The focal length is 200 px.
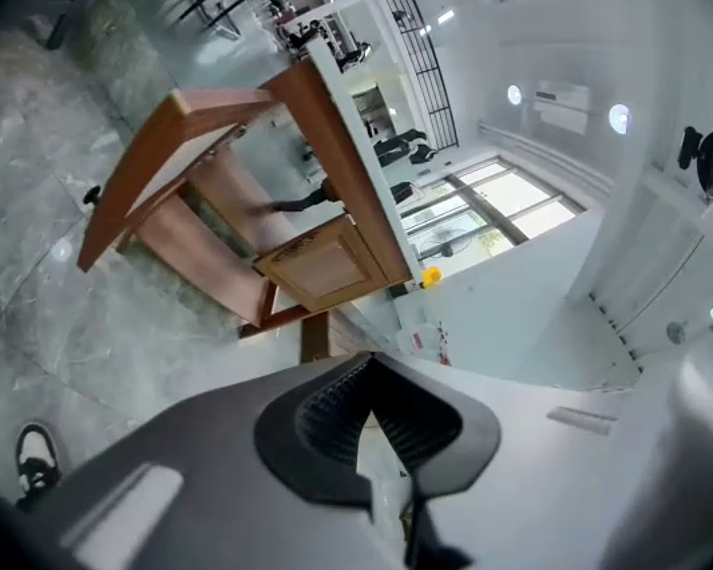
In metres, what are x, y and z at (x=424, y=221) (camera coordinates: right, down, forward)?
(1.478, -1.363, 4.089)

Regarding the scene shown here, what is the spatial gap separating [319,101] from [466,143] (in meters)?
6.501

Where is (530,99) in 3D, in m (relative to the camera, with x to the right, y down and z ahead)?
(3.763, -3.898, 2.378)

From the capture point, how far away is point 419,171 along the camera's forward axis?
458.8 cm

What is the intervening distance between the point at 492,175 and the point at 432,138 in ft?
6.301

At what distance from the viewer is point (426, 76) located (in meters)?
3.210

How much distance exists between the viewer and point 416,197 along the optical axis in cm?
445.4

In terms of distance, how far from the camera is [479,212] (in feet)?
11.725

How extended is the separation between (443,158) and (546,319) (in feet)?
15.086

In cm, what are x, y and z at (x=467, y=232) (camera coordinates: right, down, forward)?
(213.8, -98.4, 348.4)

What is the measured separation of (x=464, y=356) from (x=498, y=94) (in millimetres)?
6065

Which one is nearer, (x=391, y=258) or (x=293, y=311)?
(x=391, y=258)

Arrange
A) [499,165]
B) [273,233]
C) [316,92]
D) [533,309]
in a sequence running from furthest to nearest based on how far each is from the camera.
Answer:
[499,165], [533,309], [273,233], [316,92]

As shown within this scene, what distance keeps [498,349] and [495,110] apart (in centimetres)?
584.9

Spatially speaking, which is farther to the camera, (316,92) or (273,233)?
(273,233)

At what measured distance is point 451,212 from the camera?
3.881 meters

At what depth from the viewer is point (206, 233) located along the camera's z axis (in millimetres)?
612

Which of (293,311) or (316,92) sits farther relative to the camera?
(293,311)

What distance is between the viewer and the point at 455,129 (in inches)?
164.99

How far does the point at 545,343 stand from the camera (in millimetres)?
1883

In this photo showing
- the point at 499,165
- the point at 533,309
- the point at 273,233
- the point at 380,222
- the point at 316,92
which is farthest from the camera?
the point at 499,165

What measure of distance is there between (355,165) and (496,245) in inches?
147.61

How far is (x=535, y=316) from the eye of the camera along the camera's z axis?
208.2 centimetres
